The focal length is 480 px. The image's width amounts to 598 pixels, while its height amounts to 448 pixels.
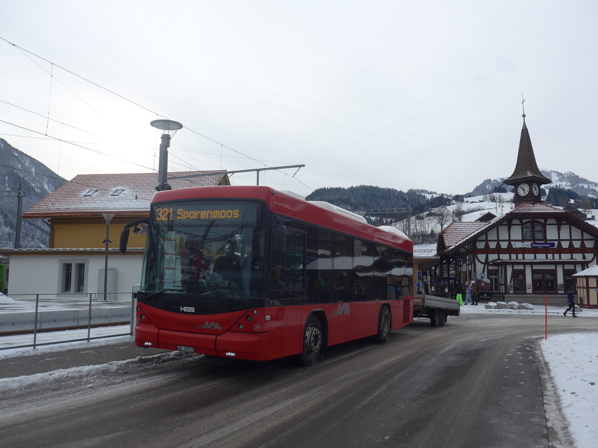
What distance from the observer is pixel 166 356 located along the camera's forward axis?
29.3 feet

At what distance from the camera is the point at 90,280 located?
80.8 ft

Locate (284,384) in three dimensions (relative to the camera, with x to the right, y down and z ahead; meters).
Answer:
(-0.21, 2.40, 7.17)

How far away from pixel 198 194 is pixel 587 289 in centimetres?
3294

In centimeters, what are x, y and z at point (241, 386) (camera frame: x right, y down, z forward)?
(-84, 238, 705)

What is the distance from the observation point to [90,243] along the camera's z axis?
29578 millimetres

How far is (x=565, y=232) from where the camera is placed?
40125 millimetres

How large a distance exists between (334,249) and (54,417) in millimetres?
5529

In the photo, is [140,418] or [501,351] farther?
[501,351]

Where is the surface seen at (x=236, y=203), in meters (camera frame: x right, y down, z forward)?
(-0.95, -0.31, 7.34)

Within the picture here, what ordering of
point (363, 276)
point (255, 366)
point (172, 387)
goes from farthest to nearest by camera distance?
point (363, 276) > point (255, 366) > point (172, 387)

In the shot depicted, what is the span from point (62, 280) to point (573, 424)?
2513 centimetres

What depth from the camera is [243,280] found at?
23.0ft

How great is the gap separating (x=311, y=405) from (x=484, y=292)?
35936 millimetres

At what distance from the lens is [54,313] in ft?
37.3

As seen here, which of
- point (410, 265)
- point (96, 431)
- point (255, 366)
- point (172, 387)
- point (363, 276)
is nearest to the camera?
point (96, 431)

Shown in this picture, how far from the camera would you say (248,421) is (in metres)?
5.25

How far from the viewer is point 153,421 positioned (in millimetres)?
5168

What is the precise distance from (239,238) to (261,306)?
1.06 meters

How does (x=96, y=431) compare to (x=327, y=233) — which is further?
(x=327, y=233)

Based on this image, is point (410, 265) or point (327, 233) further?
point (410, 265)

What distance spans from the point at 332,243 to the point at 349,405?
3.77 metres

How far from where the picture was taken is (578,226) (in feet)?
131
